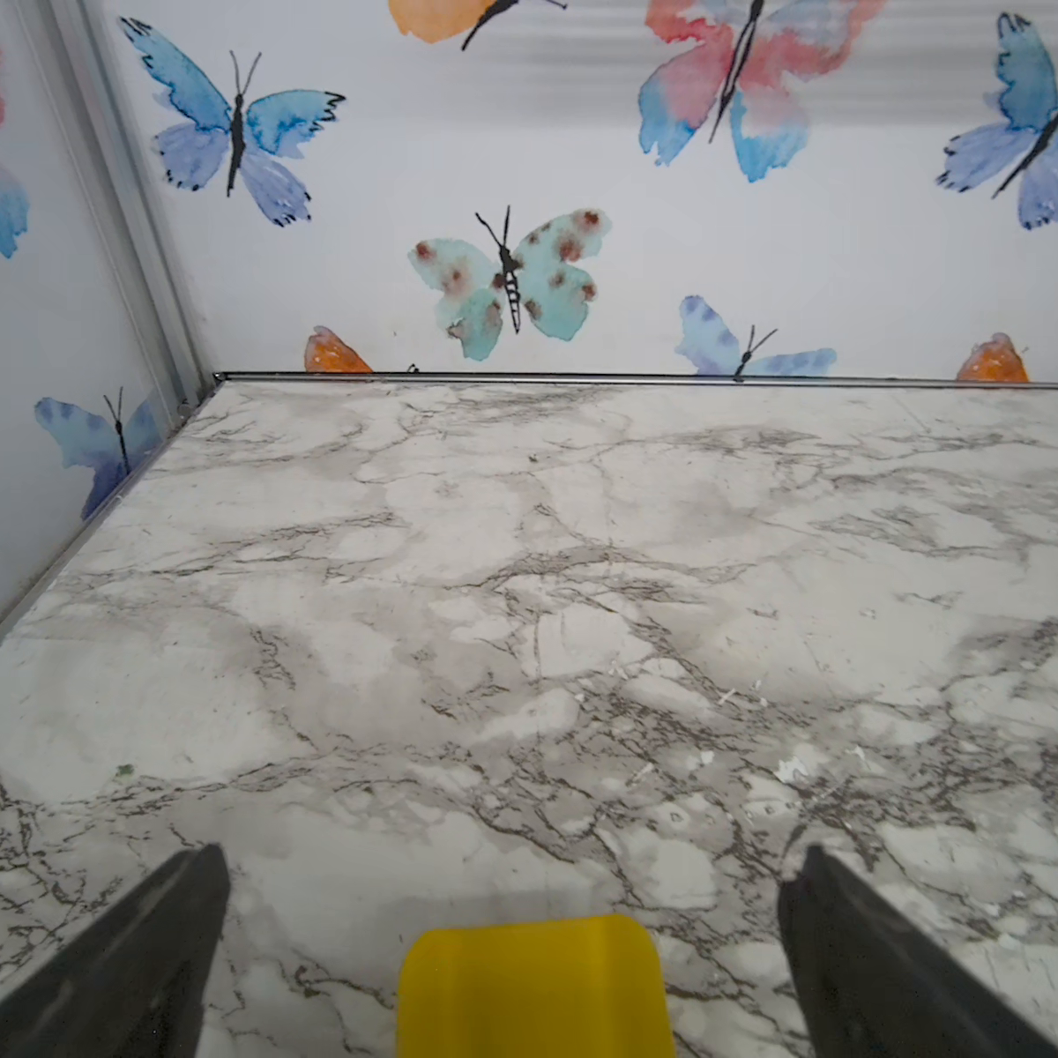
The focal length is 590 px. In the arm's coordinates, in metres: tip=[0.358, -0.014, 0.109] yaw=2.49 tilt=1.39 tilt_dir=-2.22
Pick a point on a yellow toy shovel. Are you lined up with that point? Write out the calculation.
Yellow toy shovel: pixel (532, 989)
Going straight down, the gripper lands at: (498, 1047)
Error right in the picture ≈ 0.009 m
Error up in the picture ≈ 0.011 m
Picture right, in the arm's axes = (cos(yaw), sin(yaw)) = (cos(2.49), sin(2.49)) = (-0.795, 0.606)
Picture up, in the arm's axes = (-sin(yaw), cos(yaw)) = (-0.606, -0.795)
Move = error right · picture right + error up · picture up = 0.009 · (-0.795, 0.606) + 0.011 · (-0.606, -0.795) = (-0.014, -0.003) m
New position = tip + move = (0.358, -0.014) + (-0.014, -0.003) = (0.344, -0.017) m
Distance to move = √((-0.014)² + (-0.003)²) = 0.014 m
Lined up (within 0.02 m)? 0.014 < 0.02, so yes
